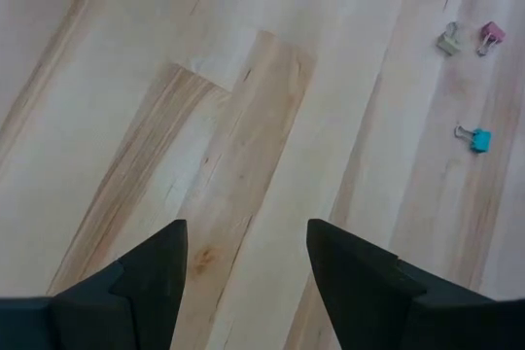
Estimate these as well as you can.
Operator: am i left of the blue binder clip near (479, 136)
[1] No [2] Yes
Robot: 2
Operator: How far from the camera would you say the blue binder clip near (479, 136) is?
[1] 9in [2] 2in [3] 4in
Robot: 1
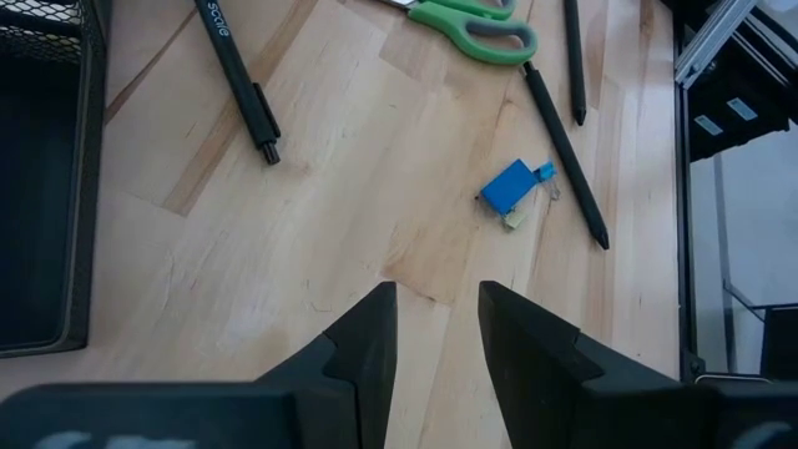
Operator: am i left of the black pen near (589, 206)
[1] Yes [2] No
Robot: 1
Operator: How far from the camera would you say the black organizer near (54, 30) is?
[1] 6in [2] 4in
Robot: 1
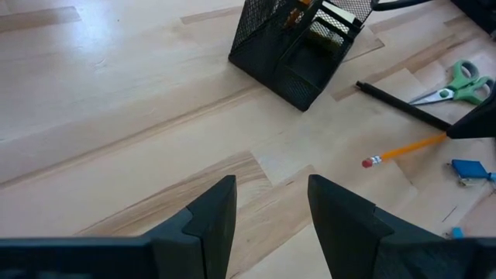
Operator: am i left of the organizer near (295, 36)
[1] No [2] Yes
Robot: 2
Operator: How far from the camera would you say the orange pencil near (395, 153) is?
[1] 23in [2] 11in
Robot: 2
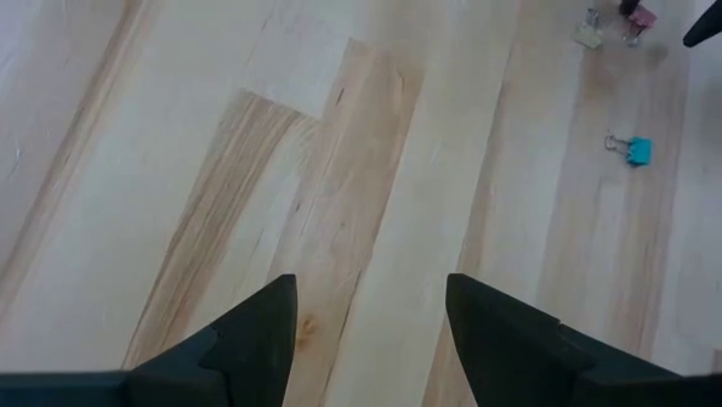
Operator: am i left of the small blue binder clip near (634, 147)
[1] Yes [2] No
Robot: 1
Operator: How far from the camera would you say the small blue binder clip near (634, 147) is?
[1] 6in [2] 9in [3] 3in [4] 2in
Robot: 2
